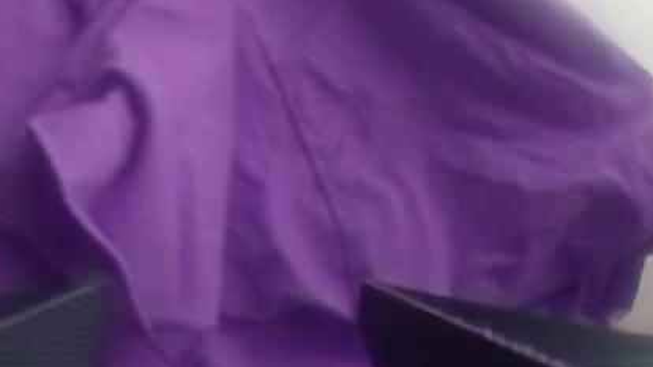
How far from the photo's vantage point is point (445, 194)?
0.204 m

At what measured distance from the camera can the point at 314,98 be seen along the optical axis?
20.9 centimetres

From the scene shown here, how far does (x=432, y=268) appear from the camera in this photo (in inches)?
7.50

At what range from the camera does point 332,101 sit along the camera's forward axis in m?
0.210

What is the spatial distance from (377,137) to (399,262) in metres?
0.049

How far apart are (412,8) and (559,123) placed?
0.074 m

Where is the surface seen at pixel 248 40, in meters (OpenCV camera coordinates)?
(-0.030, -0.056, 0.204)

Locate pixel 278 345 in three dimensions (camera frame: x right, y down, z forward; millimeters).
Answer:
(-15, 56, 180)

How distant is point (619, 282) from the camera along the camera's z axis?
0.189m

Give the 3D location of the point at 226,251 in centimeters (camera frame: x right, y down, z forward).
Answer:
(-3.4, 2.4, 18.5)

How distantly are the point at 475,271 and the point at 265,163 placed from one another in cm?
8.7

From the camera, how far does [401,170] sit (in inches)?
8.13

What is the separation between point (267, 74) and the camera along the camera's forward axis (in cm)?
20.6

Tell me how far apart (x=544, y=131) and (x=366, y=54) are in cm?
7.7

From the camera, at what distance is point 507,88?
20.2cm

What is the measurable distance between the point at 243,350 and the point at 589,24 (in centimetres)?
18.0

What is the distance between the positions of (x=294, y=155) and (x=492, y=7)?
0.098 metres

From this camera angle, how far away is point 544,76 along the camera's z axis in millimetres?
197
